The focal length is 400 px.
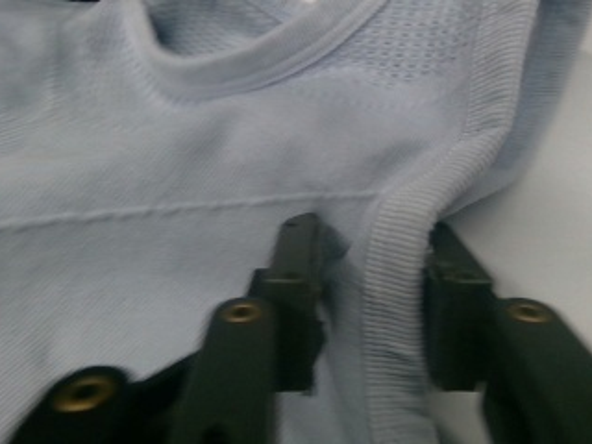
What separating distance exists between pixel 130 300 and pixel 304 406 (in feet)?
0.167

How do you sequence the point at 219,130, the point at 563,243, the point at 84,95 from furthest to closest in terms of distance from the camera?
the point at 84,95, the point at 219,130, the point at 563,243

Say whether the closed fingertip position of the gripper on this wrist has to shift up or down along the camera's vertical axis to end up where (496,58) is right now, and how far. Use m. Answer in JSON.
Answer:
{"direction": "up", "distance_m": 0.044}

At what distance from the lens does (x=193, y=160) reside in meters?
0.123

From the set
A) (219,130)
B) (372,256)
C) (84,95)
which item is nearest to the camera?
(372,256)

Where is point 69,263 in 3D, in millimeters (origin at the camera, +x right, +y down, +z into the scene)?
(-61, 11, 113)

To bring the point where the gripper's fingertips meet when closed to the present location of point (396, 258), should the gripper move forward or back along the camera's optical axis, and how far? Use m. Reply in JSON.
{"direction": "back", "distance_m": 0.034}

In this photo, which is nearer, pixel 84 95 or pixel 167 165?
pixel 167 165

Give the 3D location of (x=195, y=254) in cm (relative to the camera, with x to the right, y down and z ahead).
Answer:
(-2.6, 0.8, 10.6)

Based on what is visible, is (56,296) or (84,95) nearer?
(56,296)

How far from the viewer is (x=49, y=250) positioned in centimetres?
11.6

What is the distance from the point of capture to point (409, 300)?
76 millimetres

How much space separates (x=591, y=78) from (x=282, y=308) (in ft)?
0.444

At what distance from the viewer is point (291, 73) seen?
0.430ft

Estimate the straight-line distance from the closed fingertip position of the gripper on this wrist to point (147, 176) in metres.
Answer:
0.065

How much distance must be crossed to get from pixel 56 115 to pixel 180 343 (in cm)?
11.9

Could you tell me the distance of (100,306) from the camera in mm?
104

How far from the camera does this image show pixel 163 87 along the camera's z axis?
0.487 feet

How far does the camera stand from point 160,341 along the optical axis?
97mm

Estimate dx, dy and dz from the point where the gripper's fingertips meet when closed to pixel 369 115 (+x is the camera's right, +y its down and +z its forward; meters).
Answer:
(0.003, -0.037, 0.002)

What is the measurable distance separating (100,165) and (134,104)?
3.8 centimetres

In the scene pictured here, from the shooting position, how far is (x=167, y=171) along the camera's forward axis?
0.399 feet

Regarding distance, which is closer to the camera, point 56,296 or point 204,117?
point 56,296

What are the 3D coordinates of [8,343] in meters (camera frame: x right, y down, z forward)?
(-0.071, 0.030, 0.104)

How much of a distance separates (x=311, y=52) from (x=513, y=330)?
9.9cm

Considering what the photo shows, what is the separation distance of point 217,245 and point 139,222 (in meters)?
0.024

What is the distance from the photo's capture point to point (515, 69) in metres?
0.085
